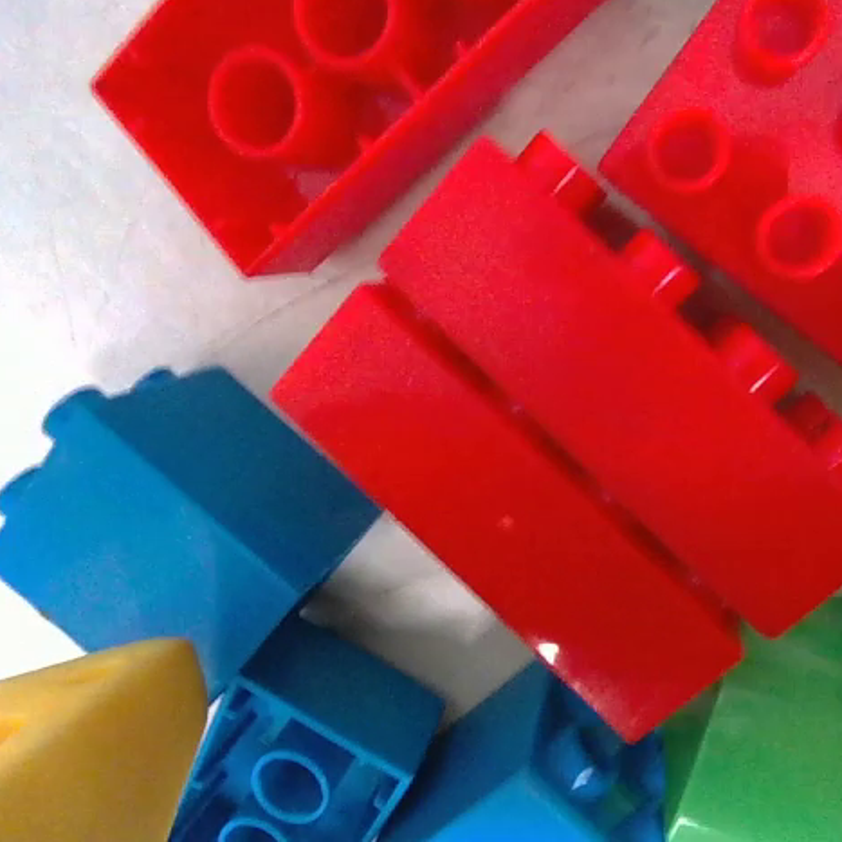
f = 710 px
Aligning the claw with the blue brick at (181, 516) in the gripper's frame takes 1.9 in left and 0.7 in up.
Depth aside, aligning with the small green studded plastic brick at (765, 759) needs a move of 1.1 in right and 0.2 in down.
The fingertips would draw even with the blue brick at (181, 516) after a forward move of 0.4 in.
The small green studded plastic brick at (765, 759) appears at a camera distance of 3.4 in.
